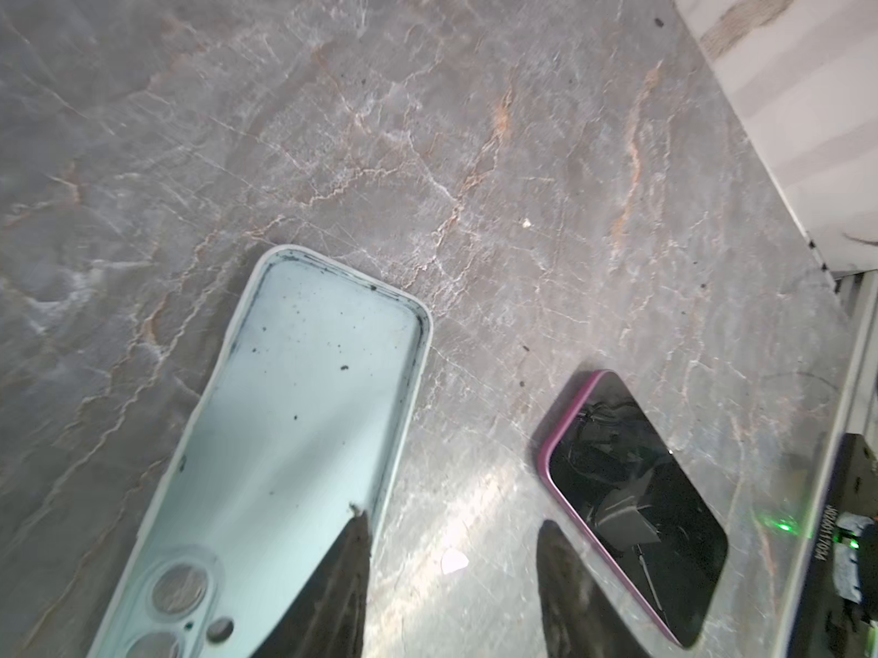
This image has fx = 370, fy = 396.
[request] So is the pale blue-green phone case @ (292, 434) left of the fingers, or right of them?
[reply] left
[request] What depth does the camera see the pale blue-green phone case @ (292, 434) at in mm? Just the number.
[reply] 143
